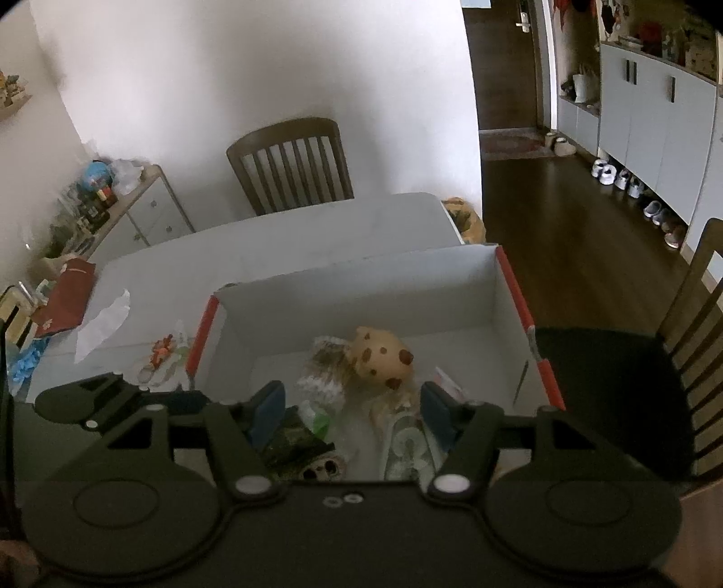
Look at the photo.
Question: Would you say the box or the tan plush toy is farther from the camera?
Options: the tan plush toy | the box
Answer: the box

Question: Looking at the tan plush toy, how wide is it?
Options: 4 centimeters | 17 centimeters | 8 centimeters
Answer: 4 centimeters

